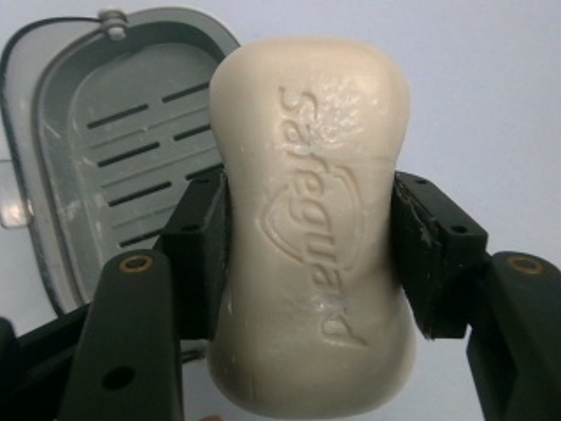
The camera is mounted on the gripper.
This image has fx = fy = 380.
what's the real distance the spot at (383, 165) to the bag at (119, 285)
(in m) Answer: Not in frame
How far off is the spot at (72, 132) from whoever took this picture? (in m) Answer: 0.145
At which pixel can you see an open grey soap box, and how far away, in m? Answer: (114, 149), 0.145m
